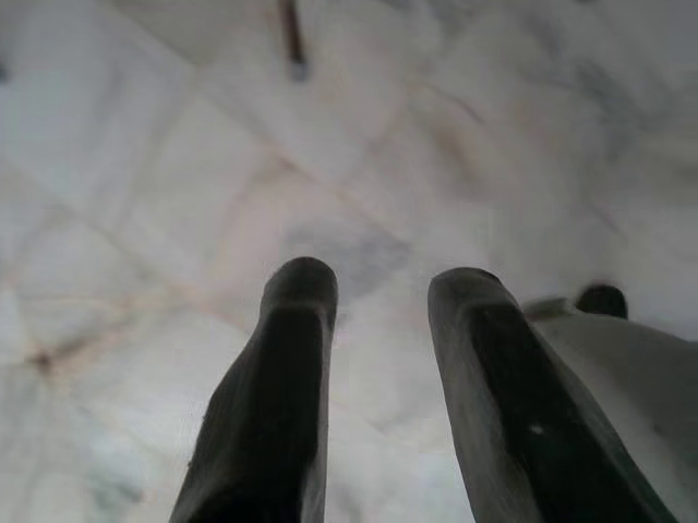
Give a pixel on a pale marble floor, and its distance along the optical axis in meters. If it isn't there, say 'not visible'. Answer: <164, 132>, 0.637m
